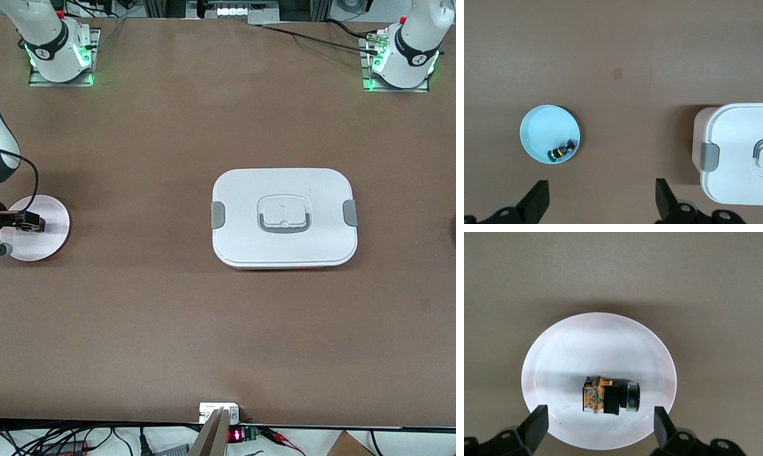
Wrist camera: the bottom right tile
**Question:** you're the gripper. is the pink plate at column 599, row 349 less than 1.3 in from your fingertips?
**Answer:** no

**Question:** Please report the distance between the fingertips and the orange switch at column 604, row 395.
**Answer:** 4 cm

